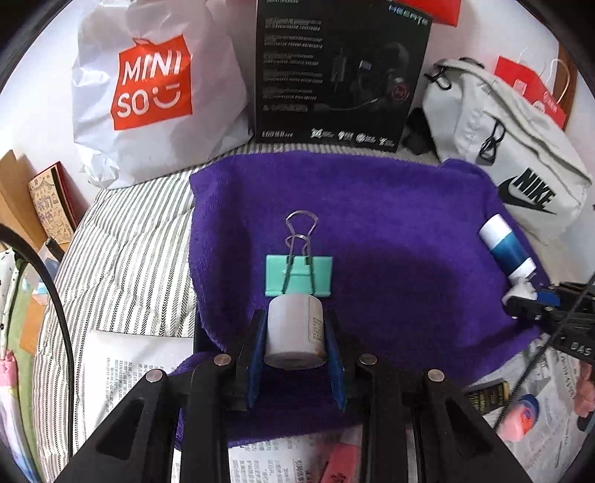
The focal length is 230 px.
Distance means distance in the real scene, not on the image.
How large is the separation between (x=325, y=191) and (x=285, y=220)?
0.170 ft

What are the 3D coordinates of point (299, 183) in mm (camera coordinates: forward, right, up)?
(201, 5, 68)

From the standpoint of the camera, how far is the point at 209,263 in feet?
0.407

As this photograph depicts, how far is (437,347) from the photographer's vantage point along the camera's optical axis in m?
0.129

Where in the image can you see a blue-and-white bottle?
(506, 250)

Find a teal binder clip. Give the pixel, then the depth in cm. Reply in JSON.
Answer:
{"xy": [298, 276], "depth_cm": 14.2}

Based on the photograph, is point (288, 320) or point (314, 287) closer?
point (288, 320)

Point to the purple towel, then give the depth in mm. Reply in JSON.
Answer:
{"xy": [390, 230], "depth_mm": 189}

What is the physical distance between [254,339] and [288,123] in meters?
0.265

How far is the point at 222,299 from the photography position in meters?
0.120

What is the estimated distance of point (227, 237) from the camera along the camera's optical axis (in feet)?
0.488

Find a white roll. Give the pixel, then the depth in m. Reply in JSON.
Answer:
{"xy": [295, 334], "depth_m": 0.097}

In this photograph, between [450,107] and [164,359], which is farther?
[450,107]

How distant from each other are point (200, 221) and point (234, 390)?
4.43 inches

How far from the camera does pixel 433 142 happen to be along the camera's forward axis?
0.296m

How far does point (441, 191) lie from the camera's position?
22.1 cm

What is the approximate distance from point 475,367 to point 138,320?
10.00 inches

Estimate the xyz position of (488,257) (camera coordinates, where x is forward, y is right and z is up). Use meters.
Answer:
(0.180, 0.209, 0.001)

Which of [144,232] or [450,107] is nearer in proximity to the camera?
[144,232]

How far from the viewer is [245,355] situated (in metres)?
0.082

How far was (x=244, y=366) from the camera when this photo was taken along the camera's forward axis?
0.076 m
